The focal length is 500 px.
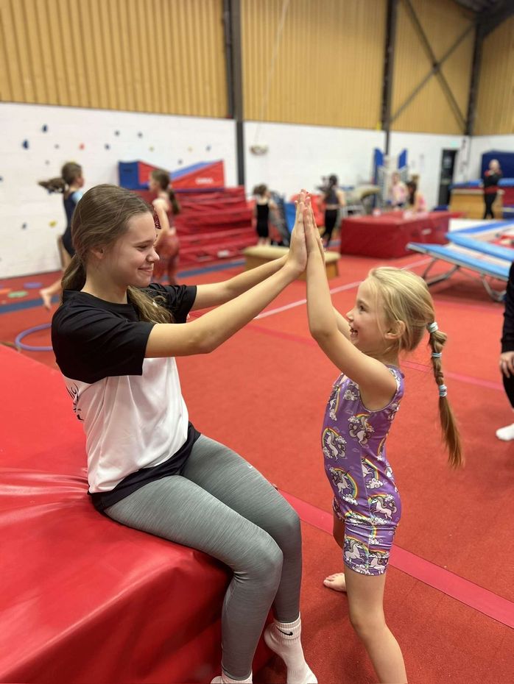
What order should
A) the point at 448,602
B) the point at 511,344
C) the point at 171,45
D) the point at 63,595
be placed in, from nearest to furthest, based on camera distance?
1. the point at 63,595
2. the point at 448,602
3. the point at 511,344
4. the point at 171,45

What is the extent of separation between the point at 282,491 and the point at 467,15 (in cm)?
1910

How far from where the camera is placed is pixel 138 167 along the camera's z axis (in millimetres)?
8039

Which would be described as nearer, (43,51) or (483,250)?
(483,250)

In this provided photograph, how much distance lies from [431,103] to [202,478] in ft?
57.0

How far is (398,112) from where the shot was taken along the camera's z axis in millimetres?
14539

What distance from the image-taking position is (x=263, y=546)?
4.32 ft

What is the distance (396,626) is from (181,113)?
30.2ft

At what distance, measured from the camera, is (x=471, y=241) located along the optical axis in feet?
20.8

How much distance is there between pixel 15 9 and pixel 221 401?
668cm

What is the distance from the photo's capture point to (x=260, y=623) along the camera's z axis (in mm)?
1346

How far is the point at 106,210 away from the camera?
4.23 ft

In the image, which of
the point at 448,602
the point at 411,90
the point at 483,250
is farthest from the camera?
the point at 411,90

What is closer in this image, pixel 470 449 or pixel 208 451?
pixel 208 451

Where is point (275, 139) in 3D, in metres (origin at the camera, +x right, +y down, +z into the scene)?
(0.40, -4.46, 10.94)

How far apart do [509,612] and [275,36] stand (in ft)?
37.1

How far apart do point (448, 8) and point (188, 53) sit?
10.7 m

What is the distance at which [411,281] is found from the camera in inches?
55.8

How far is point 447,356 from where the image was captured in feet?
14.0

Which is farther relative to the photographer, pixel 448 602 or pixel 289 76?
pixel 289 76

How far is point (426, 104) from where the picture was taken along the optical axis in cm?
1565

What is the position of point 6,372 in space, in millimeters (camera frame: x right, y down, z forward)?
(-1276, 155, 2531)

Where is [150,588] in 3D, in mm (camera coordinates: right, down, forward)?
(-260, 604, 1217)
